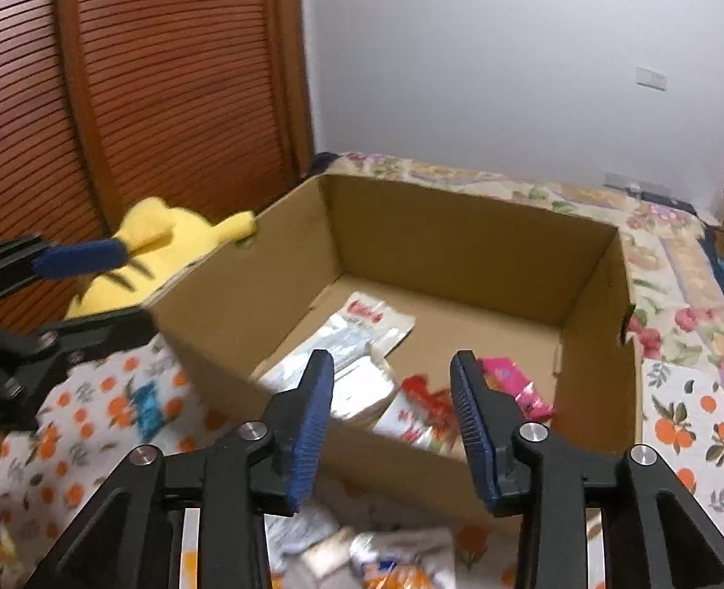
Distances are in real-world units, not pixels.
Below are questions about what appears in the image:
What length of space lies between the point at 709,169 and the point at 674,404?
6.649ft

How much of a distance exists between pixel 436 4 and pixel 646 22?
109.2 centimetres

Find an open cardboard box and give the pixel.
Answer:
(462, 237)

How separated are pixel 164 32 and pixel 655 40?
6.636ft

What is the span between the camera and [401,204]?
36.0 centimetres

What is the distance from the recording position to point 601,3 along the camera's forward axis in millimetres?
1102

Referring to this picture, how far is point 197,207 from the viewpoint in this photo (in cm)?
97.6

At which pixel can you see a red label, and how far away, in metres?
(358, 309), 0.388 metres

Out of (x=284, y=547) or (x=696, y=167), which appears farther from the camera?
(x=696, y=167)

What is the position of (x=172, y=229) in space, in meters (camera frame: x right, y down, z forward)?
(-0.380, -0.122, 0.680)

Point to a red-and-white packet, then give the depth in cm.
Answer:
(426,411), 27.4 cm

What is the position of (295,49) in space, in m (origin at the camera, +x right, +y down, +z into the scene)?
(-0.412, -1.402, 1.828)

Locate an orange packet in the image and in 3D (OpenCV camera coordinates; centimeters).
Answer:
(401, 586), at (2.0, 18.2, 18.2)

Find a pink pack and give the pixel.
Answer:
[515,387]

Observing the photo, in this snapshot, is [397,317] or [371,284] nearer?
[397,317]

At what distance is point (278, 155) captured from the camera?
4.053ft

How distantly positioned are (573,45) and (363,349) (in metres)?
1.878

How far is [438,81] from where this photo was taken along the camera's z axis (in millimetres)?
1758

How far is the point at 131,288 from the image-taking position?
57.1cm

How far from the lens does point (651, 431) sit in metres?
0.242

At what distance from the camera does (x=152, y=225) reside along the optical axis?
64.2cm

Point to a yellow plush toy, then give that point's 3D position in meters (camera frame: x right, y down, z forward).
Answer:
(169, 237), at (-0.384, -0.106, 0.674)
